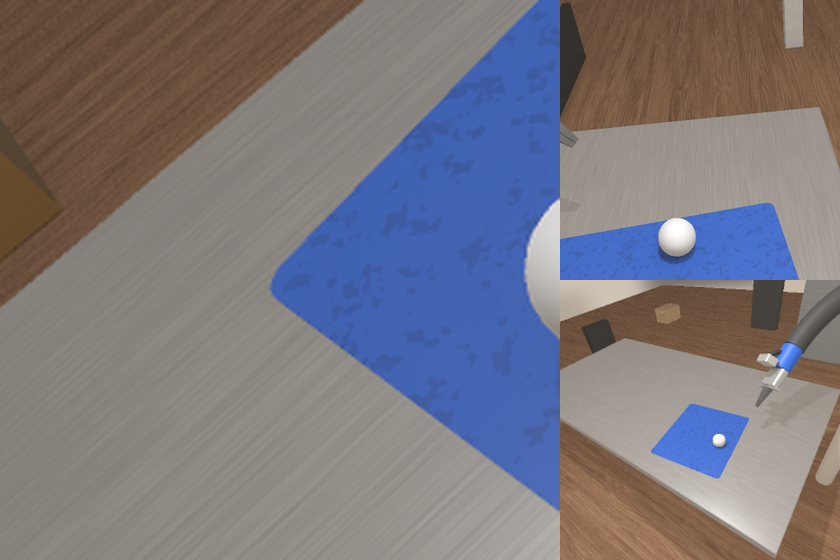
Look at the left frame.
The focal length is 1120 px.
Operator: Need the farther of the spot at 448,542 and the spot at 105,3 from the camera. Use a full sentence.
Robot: Between the spot at 448,542 and the spot at 105,3, the more distant from the lens is the spot at 105,3.
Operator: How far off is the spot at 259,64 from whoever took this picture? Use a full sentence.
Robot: From where the picture was taken, the spot at 259,64 is about 1.698 m away.
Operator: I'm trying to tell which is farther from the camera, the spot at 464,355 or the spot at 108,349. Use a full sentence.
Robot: Between the spot at 464,355 and the spot at 108,349, the object deeper in the scene is the spot at 108,349.
